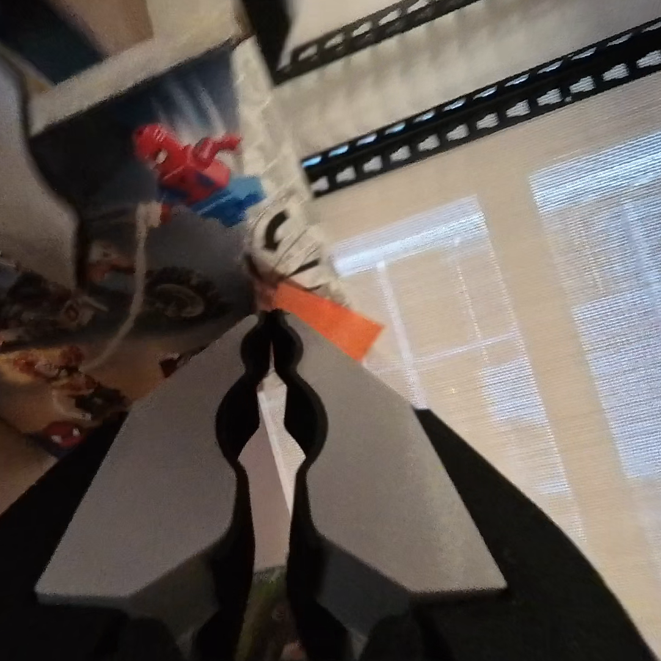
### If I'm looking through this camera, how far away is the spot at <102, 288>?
15.0 centimetres

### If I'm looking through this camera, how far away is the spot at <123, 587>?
6.0 centimetres

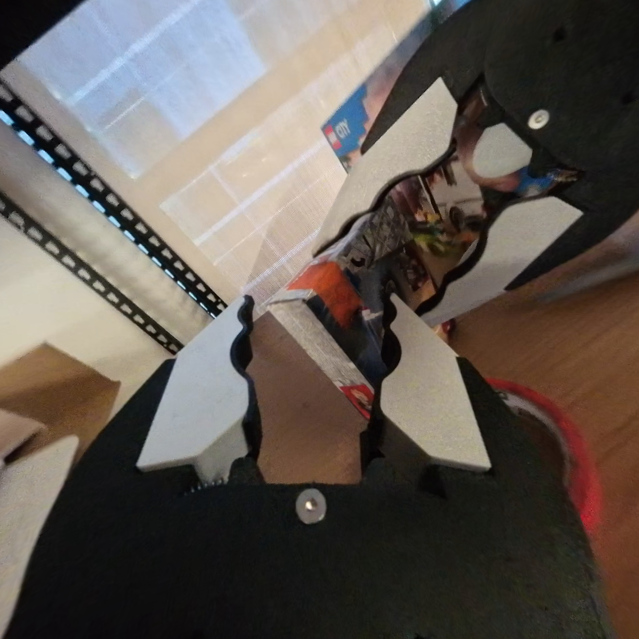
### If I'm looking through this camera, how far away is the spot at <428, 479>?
6.3 centimetres

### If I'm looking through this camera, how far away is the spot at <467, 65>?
10.3 centimetres

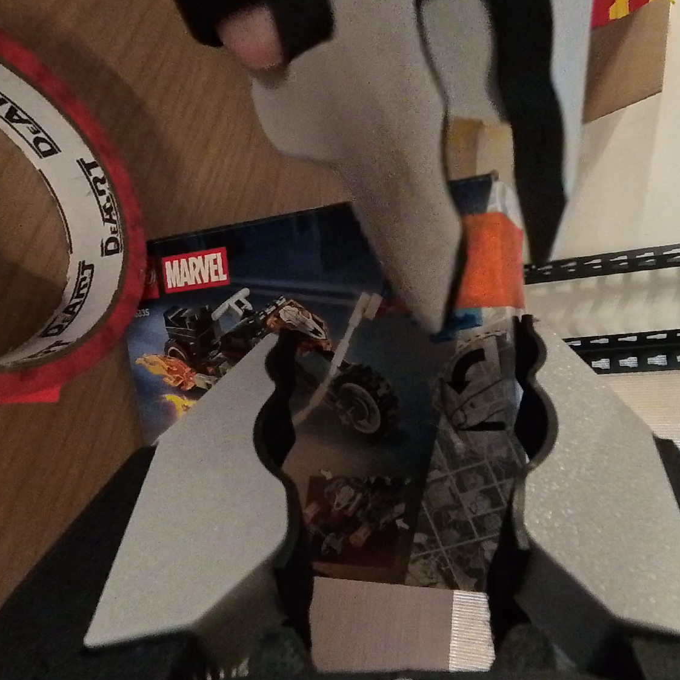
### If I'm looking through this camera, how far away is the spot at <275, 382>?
11.0 centimetres

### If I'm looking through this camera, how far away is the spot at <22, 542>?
16.0 centimetres

